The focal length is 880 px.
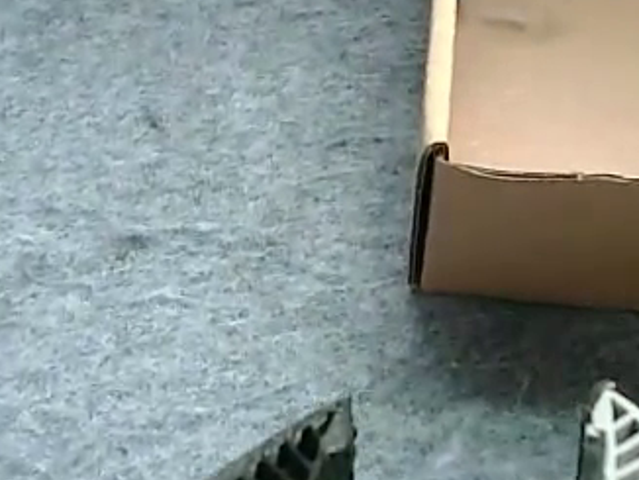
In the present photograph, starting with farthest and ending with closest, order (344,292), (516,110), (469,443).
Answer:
(516,110) > (344,292) > (469,443)

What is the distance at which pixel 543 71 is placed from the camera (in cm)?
23.9

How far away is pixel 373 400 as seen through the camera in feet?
0.621

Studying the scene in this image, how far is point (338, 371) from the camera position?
0.636ft

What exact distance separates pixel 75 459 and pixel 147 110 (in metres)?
0.095

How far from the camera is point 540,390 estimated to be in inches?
7.42

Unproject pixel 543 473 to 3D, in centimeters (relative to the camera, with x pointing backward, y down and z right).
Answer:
(-17.8, 4.8, 4.6)

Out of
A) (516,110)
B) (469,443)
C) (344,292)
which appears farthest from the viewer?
(516,110)

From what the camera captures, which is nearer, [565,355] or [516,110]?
[565,355]

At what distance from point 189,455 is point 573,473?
8.0 cm

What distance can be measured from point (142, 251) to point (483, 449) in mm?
92

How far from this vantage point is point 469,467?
180mm

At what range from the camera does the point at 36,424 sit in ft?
0.626

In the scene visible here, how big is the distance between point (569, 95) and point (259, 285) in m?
0.098

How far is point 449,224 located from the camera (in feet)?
0.579

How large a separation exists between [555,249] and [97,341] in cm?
10.2

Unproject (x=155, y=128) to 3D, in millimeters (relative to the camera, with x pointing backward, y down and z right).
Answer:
(-236, -29, -42)

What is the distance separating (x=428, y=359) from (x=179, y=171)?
80 mm

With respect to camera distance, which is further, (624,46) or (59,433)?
(624,46)

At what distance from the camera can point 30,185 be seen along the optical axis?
22.7 cm

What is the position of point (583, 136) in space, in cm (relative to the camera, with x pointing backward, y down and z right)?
(-22.6, -2.7, 6.8)

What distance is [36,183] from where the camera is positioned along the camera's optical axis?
22.7cm

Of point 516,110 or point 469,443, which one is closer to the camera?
point 469,443
